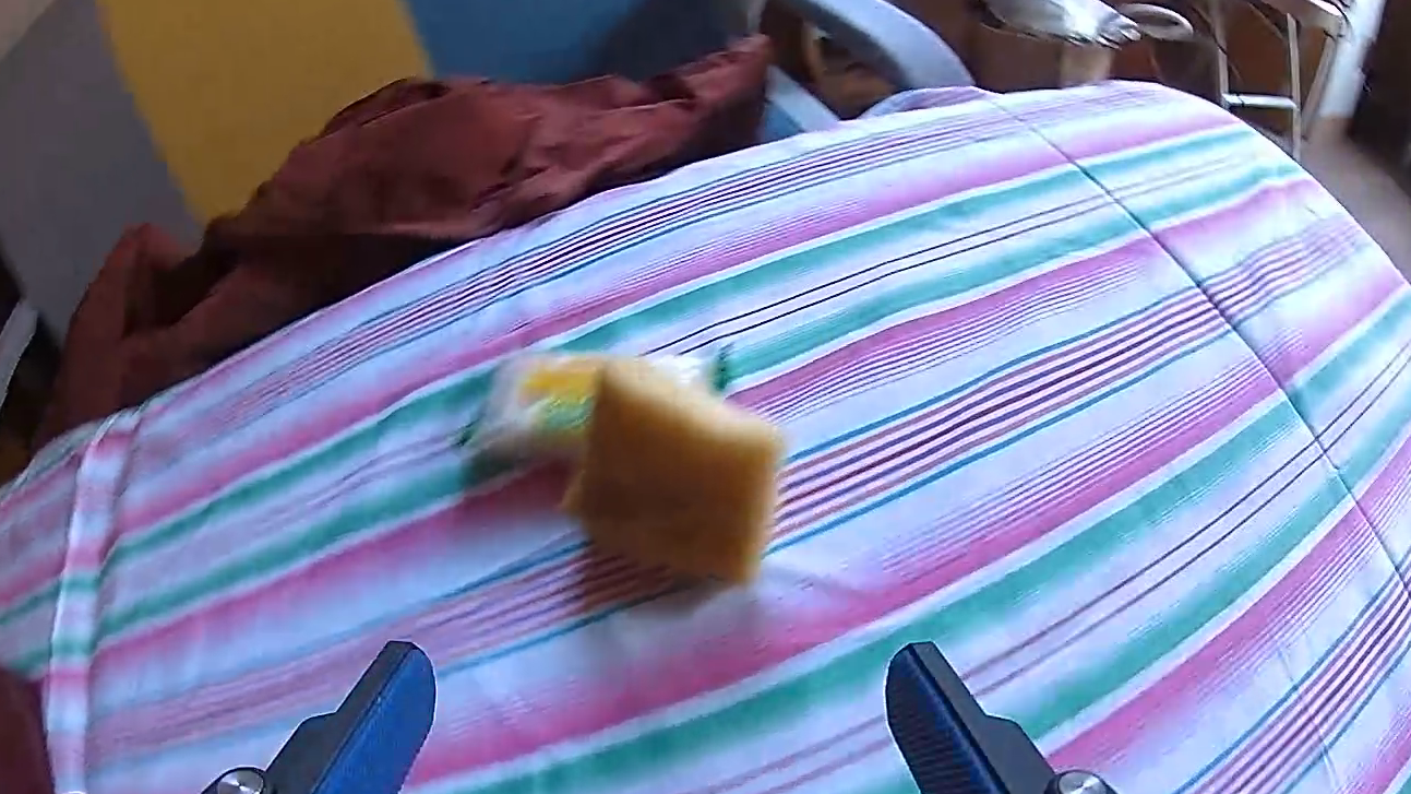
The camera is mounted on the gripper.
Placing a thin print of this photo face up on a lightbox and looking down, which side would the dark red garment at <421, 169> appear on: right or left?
left
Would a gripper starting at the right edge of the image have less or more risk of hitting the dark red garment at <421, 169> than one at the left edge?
less
